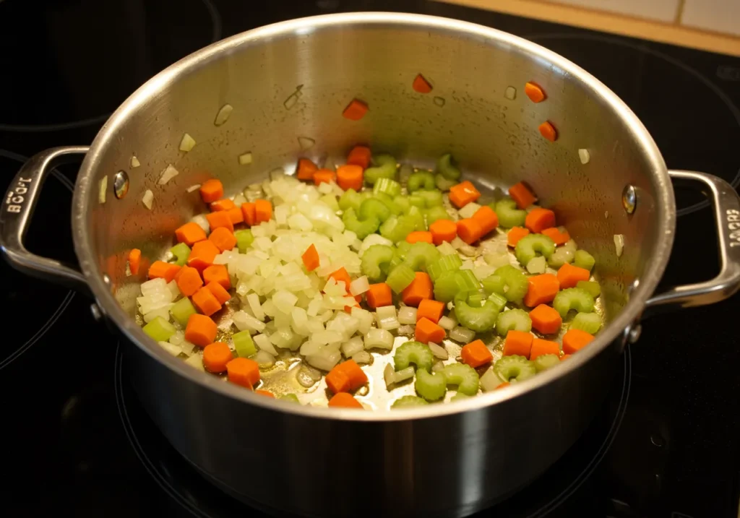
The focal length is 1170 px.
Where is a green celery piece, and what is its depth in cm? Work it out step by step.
Location: (573, 301)
Edge pixels: (553, 302), (592, 300)
Apparent span = √((592 − 553)² + (302 − 300)²) = 39 px
True span ≈ 2.0 cm
Depth = focal length × true span ÷ apparent span = 1170 × 2.0 ÷ 39 = 60.0 cm
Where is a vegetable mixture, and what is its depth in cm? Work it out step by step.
Location: (369, 286)
Edge pixels: (128, 268), (598, 286)
Apparent span = √((598 − 128)² + (286 − 268)²) = 470 px
True span ≈ 23.1 cm
Depth = focal length × true span ÷ apparent span = 1170 × 23.1 ÷ 470 = 57.5 cm
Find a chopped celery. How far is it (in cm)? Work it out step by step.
Location: (475, 313)
Edge pixels: (455, 303), (495, 324)
Apparent span = √((495 − 455)² + (324 − 303)²) = 45 px
True span ≈ 2.2 cm
Depth = focal length × true span ÷ apparent span = 1170 × 2.2 ÷ 45 = 57.2 cm
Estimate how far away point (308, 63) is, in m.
0.606
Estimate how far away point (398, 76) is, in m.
0.618
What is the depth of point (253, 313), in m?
0.570
